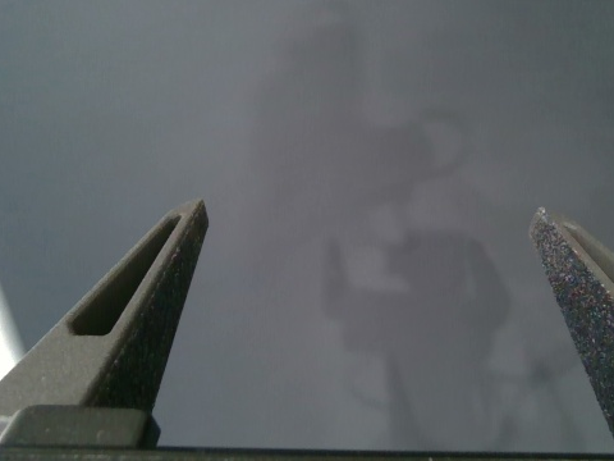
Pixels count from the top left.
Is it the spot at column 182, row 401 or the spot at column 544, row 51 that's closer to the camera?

The spot at column 544, row 51

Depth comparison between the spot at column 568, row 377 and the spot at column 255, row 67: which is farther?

The spot at column 255, row 67

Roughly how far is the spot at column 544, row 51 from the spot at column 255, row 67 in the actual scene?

210 mm

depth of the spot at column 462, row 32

286 mm

